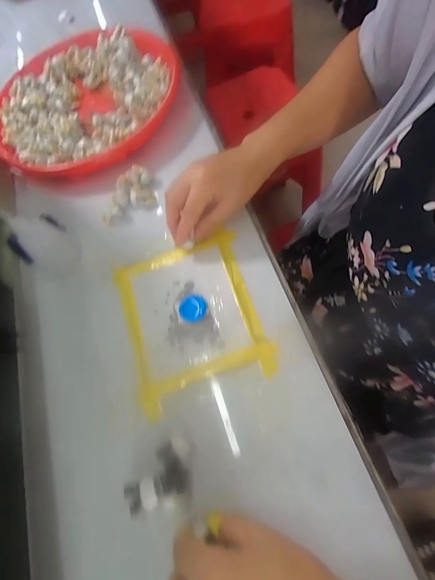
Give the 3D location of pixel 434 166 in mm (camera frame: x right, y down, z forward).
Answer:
(153, -87, 200)

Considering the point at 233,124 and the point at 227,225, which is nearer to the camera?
the point at 227,225

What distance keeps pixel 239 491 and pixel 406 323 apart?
0.204 m

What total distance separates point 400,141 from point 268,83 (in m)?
0.637

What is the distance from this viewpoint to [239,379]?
281 mm

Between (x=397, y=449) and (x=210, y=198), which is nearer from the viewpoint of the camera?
(x=210, y=198)

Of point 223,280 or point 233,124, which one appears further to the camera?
point 233,124

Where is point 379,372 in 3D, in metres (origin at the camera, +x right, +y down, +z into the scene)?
(0.191, 0.097, 0.342)

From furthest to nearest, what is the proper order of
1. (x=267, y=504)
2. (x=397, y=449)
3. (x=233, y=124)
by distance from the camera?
(x=233, y=124)
(x=397, y=449)
(x=267, y=504)

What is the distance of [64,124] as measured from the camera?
432 millimetres

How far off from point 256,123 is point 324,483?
2.633ft

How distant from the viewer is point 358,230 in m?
0.286

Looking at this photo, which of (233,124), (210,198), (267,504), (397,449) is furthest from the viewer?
(233,124)

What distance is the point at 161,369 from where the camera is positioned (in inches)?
11.72

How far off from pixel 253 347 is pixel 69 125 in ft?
1.365

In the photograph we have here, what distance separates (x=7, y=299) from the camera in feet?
1.049

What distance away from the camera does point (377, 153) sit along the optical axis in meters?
0.257

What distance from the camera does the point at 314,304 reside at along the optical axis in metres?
0.397

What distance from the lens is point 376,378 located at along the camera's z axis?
347 millimetres

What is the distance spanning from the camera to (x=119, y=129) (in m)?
0.398

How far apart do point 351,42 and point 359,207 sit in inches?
7.98

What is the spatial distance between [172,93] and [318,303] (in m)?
0.349

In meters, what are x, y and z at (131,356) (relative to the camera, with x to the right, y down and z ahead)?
(-0.092, 0.071, 0.319)
